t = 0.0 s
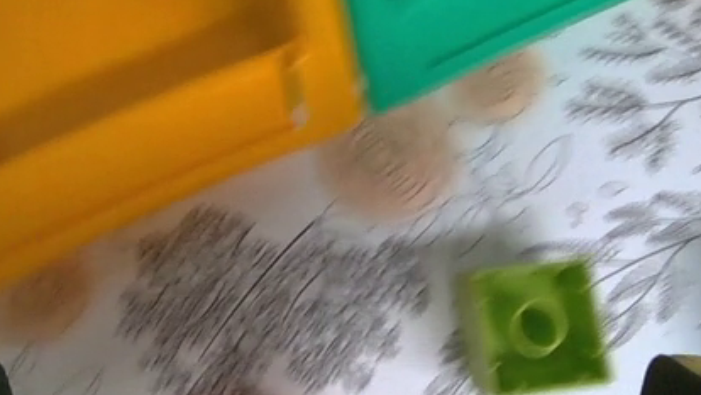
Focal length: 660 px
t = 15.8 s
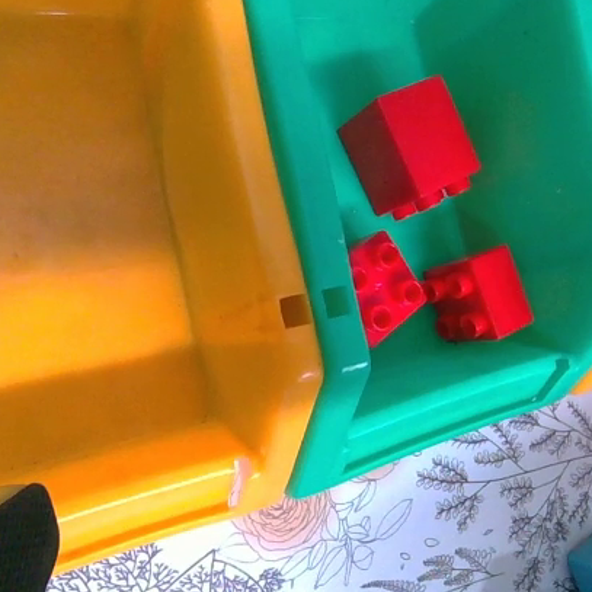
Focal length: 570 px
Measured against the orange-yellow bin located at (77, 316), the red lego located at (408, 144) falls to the right in the image.
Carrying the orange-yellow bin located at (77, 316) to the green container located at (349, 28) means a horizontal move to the right in the frame.
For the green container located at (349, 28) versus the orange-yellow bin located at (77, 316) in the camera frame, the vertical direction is up.
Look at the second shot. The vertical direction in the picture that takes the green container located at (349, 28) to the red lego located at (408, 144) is down.
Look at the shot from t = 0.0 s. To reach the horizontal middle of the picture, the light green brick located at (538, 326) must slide left.
